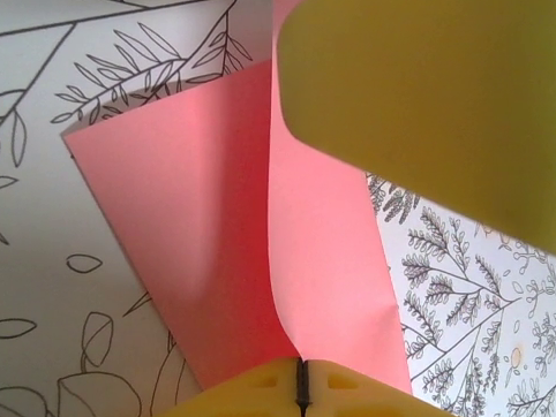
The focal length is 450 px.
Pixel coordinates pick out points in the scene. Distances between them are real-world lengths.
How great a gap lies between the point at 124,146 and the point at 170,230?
0.019 meters

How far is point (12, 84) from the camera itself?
0.078m

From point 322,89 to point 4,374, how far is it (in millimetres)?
70

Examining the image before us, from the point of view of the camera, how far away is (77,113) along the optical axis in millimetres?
85

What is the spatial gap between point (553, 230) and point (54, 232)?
0.255ft

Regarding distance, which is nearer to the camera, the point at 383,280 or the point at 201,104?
the point at 201,104

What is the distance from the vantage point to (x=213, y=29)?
4.09 inches

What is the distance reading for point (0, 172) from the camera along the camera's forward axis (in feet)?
0.252

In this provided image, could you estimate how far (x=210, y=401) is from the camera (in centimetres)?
7.2

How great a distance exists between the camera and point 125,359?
0.289ft

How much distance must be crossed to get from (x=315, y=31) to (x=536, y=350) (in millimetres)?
217

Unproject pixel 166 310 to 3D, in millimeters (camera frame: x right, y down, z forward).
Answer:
(-23, 21, 93)

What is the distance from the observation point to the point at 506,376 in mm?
188

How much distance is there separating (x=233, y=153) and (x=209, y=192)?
1.1 centimetres

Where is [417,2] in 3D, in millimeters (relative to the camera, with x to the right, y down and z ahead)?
(12, -18, 40)

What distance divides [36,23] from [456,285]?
151 millimetres

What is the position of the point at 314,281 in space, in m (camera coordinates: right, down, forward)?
(0.010, 0.019, 0.117)

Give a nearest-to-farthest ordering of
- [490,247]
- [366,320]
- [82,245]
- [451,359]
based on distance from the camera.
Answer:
[82,245]
[366,320]
[451,359]
[490,247]

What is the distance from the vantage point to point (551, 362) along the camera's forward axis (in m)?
0.219

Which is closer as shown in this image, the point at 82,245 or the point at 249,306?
the point at 82,245

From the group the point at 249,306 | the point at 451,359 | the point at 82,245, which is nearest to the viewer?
the point at 82,245

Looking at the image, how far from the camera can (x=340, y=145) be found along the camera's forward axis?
0.051m

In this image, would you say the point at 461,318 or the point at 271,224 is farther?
the point at 461,318
